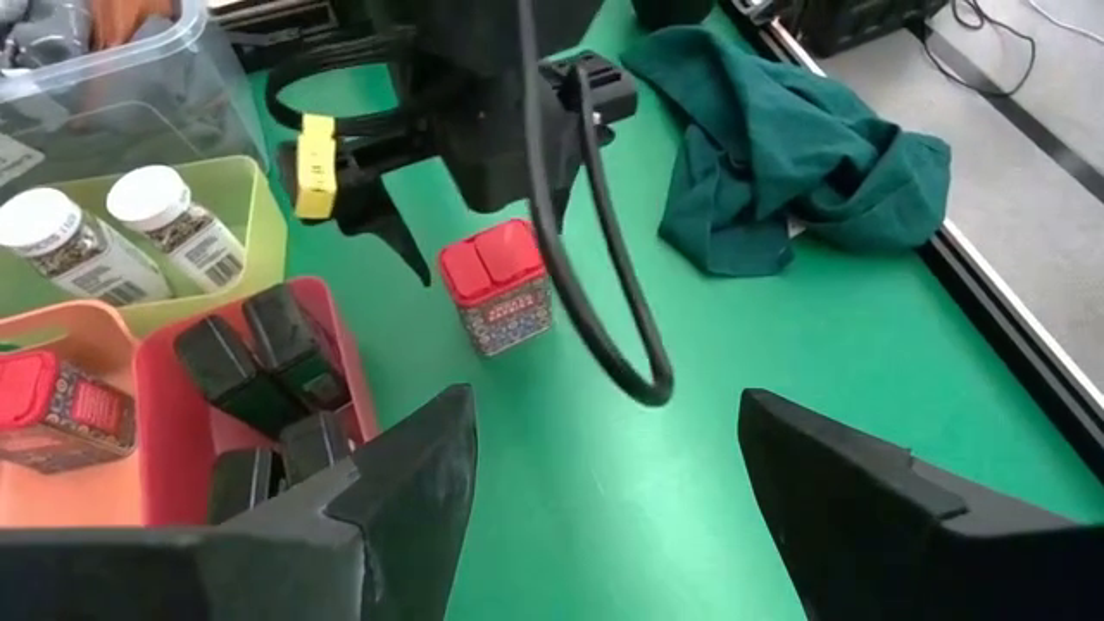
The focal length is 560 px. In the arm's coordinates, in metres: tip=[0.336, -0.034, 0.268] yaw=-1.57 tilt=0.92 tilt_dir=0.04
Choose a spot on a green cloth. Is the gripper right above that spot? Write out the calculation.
Green cloth: at (790, 152)
Going straight down, the gripper lands at: (601, 579)
Offset right in the picture ≈ 0.151 m
Offset up in the picture ≈ 0.278 m
Picture right, in the arm's axes = (cos(yaw), sin(yaw)) = (cos(-1.57), sin(-1.57)) = (0.001, -1.000)
Picture up, in the arm's axes = (-sin(yaw), cos(yaw)) = (1.000, 0.001)
Move = offset right × picture right + offset up × picture up = 0.151 × (0.001, -1.000) + 0.278 × (1.000, 0.001) = (0.278, -0.151) m
Target = tip + move = (0.336, -0.034) + (0.278, -0.151) = (0.614, -0.185) m
Distance to move = √(0.278² + (-0.151)²) = 0.316 m
Lined up (within 0.02 m)? 0.316 ≥ 0.02, so no
